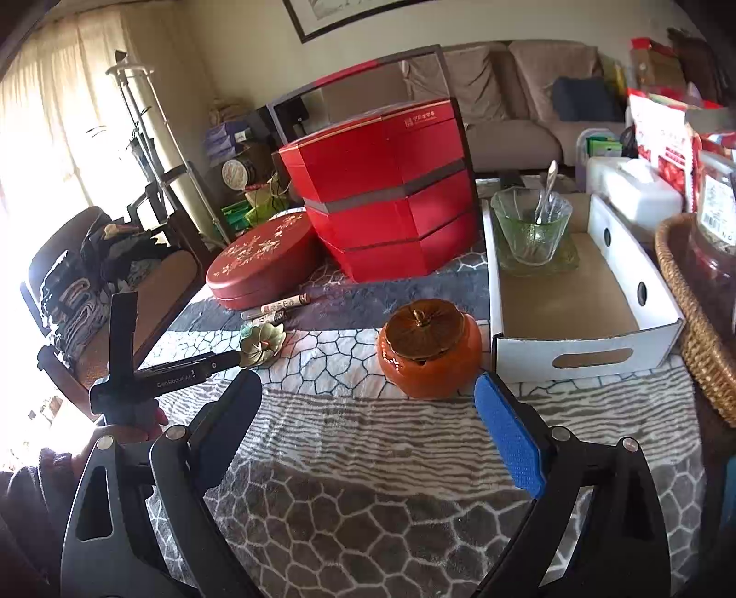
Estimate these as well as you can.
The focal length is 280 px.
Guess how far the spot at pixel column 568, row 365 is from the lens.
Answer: approximately 0.185 meters
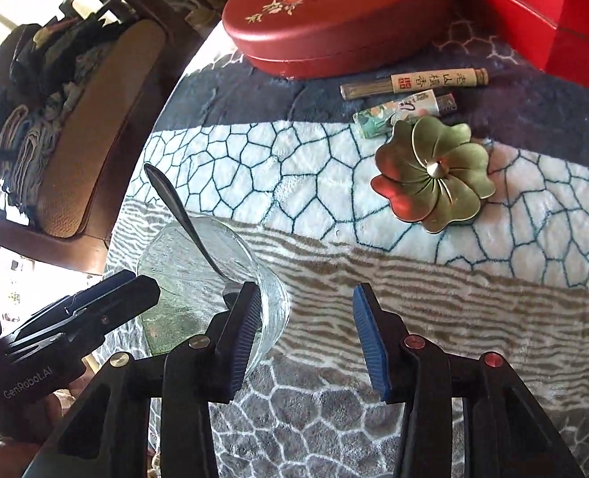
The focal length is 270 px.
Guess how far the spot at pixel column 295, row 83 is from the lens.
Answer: approximately 0.233 meters
